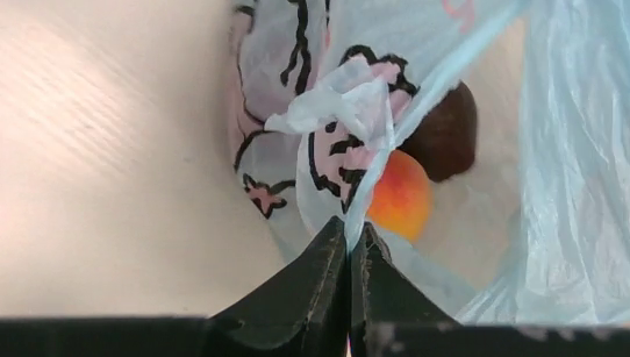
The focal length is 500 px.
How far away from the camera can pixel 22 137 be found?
29.3 centimetres

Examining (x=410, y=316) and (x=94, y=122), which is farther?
(x=94, y=122)

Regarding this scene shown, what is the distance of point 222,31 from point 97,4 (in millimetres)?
75

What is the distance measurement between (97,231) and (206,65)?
12.3cm

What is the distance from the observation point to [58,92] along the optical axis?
300 mm

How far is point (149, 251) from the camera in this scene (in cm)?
32.1

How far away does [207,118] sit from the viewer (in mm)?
338

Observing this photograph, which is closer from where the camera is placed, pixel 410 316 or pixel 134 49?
pixel 410 316

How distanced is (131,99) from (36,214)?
0.274ft

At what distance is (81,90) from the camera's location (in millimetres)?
306

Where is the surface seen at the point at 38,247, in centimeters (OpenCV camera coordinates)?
(-15.2, 3.8, 29.6)

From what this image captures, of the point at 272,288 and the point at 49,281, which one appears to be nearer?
the point at 272,288

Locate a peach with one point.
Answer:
[400, 198]

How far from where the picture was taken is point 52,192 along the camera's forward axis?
0.980ft

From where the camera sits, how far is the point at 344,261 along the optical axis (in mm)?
111

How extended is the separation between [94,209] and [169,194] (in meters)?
0.042

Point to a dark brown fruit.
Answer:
(449, 133)

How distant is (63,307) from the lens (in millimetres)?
301

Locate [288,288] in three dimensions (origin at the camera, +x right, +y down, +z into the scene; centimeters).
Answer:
(-0.4, 2.0, 9.2)
